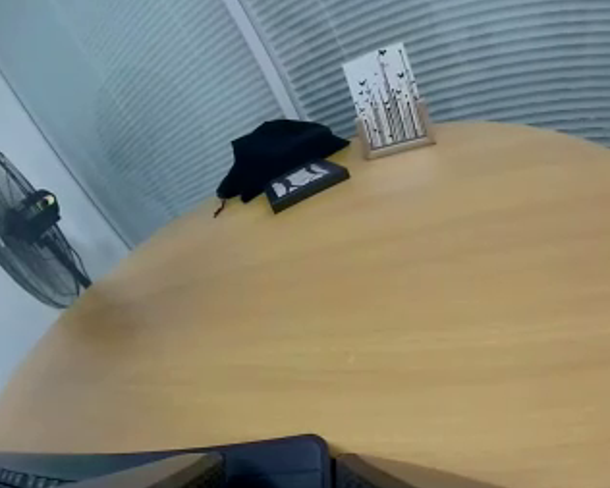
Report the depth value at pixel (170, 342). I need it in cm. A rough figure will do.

23

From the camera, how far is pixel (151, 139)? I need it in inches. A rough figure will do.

34

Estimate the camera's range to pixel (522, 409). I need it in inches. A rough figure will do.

3

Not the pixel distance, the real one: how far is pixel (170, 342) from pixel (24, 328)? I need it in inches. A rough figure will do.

49

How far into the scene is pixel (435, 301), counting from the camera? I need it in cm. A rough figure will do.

15

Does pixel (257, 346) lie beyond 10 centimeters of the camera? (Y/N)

Y

